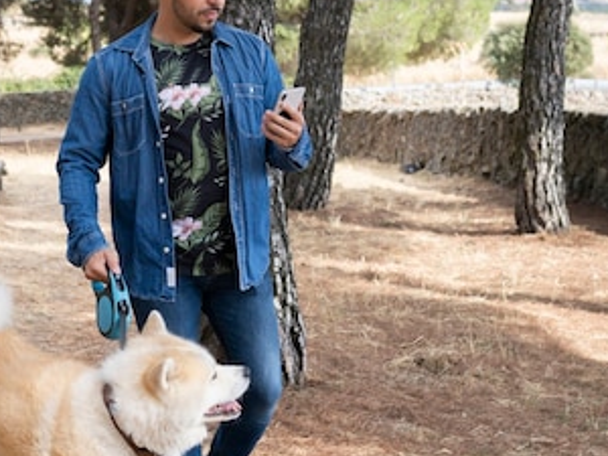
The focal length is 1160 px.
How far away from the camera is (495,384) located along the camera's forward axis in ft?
21.9

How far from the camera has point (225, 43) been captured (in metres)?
3.85

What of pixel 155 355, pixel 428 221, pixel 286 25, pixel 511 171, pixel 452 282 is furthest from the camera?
pixel 286 25

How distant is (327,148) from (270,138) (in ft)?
34.3

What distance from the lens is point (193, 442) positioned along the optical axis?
3335 millimetres

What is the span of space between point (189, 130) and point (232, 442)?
3.73 feet

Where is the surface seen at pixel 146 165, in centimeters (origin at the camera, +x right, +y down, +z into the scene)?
(-51, -20, 375)

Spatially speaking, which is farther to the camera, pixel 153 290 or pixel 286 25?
pixel 286 25

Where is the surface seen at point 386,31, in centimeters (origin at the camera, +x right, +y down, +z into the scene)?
(257, -614, 3644)

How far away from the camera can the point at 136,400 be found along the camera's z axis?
3.22 m

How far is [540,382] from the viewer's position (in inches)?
265

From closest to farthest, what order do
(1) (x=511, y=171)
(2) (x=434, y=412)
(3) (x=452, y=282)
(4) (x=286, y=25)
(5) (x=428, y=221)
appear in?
(2) (x=434, y=412), (3) (x=452, y=282), (5) (x=428, y=221), (1) (x=511, y=171), (4) (x=286, y=25)

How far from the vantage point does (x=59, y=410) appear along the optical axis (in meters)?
3.39

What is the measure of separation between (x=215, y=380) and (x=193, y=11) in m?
1.18

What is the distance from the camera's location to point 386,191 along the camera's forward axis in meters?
17.1

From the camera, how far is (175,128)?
3802 mm

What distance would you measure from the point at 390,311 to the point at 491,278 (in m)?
1.75

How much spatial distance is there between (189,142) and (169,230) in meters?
0.30

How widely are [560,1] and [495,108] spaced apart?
23.4ft

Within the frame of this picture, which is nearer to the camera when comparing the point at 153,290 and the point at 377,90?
the point at 153,290

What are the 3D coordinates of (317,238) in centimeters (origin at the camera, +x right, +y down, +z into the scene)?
(14, 11, 1216)

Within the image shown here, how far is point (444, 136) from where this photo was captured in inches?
799

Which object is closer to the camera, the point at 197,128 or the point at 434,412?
the point at 197,128
